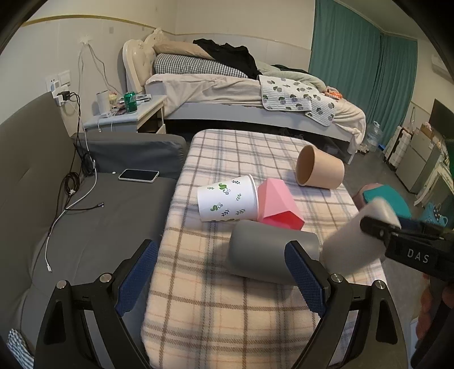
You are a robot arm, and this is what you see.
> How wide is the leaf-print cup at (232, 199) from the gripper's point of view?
5.6 cm
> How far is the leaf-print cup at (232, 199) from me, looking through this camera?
23.4 cm
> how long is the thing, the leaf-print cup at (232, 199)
8.1 cm
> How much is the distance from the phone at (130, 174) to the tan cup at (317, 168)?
64.6 cm
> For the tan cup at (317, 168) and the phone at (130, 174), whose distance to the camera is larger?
The phone
